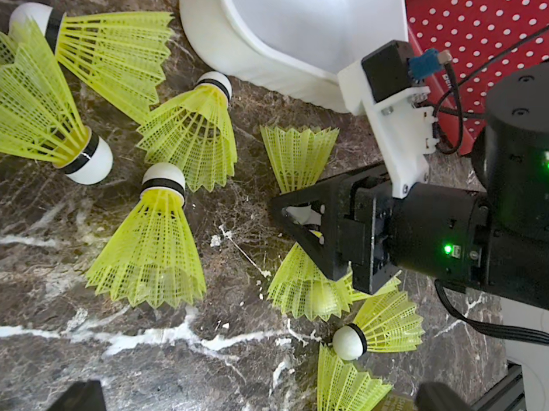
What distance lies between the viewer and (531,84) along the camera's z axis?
18.1cm

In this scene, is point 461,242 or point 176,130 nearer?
point 461,242

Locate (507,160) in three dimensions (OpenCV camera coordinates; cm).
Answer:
(10.1, -1.9, 17.4)

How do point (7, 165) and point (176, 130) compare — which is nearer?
point (7, 165)

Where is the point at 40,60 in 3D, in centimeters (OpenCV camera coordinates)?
(-10.4, -6.0, 16.5)

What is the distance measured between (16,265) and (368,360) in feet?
1.097

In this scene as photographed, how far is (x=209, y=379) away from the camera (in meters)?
0.275

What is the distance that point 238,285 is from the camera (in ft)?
0.984

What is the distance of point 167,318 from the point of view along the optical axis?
0.256m

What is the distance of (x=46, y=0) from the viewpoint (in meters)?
0.215

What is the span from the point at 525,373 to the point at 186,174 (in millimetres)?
755

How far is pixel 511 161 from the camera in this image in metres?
0.172

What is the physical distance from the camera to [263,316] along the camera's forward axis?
1.036 feet

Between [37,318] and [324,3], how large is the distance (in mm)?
371

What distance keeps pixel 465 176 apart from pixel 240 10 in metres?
0.479

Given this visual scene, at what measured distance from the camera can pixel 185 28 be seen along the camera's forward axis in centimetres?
26.9

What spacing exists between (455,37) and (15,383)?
0.504 meters

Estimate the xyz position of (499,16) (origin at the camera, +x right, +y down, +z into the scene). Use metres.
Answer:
(0.241, -0.192, 0.420)

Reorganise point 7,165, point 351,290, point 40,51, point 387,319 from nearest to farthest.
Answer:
1. point 40,51
2. point 7,165
3. point 351,290
4. point 387,319

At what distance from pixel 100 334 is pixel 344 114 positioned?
1.014 ft

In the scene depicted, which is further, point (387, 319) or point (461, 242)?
point (387, 319)

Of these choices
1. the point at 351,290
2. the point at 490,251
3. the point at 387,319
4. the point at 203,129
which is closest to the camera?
the point at 490,251

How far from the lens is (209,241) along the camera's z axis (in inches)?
11.15
